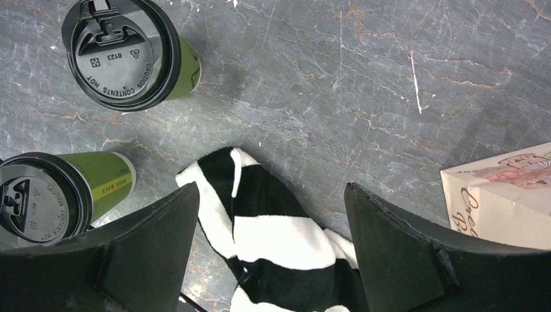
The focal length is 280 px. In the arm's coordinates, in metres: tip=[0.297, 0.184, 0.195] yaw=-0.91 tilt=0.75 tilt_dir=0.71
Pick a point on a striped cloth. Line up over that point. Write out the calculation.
Striped cloth: at (273, 240)
Spot straight below the gripper: (280, 149)
Gap right in the picture ≈ -0.006 m
Gap up in the picture ≈ -0.096 m
Picture right, in the arm's axes = (cos(yaw), sin(yaw)) = (cos(-0.91), sin(-0.91)) = (0.614, -0.790)
Picture up, in the arm's axes = (-sin(yaw), cos(yaw)) = (0.790, 0.614)
Move = gap right * picture right + gap up * picture up = -0.006 * (0.614, -0.790) + (-0.096) * (0.790, 0.614) = (-0.080, -0.054) m
Target = tip + move = (0.297, 0.184) + (-0.080, -0.054) = (0.217, 0.130) m
Length of the move = sqrt((-0.080)^2 + (-0.054)^2) = 0.097 m
Lined up to begin with (within 0.02 m)? 0.097 >= 0.02, so no
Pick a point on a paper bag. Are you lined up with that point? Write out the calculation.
Paper bag: at (500, 201)
Spot straight below the gripper: (280, 149)
Gap right in the picture ≈ 0.188 m
Gap up in the picture ≈ -0.032 m
Picture right, in the arm's axes = (cos(yaw), sin(yaw)) = (cos(-0.91), sin(-0.91)) = (0.614, -0.790)
Picture up, in the arm's axes = (-sin(yaw), cos(yaw)) = (0.790, 0.614)
Move = gap right * picture right + gap up * picture up = 0.188 * (0.614, -0.790) + (-0.032) * (0.790, 0.614) = (0.090, -0.168) m
Target = tip + move = (0.297, 0.184) + (0.090, -0.168) = (0.387, 0.016) m
Length of the move = sqrt(0.090^2 + (-0.168)^2) = 0.191 m
Lined up (within 0.02 m)? 0.191 >= 0.02, so no
